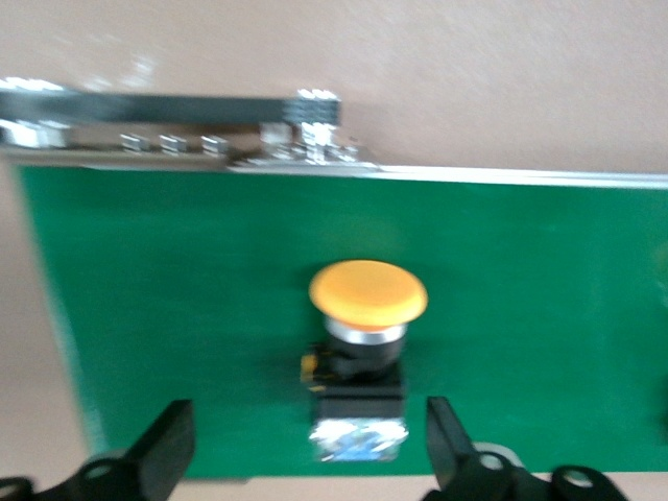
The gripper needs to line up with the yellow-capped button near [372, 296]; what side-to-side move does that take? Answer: right: 23mm
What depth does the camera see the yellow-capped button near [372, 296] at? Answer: 148mm
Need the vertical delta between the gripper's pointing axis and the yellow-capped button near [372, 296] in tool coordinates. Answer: up: 48mm
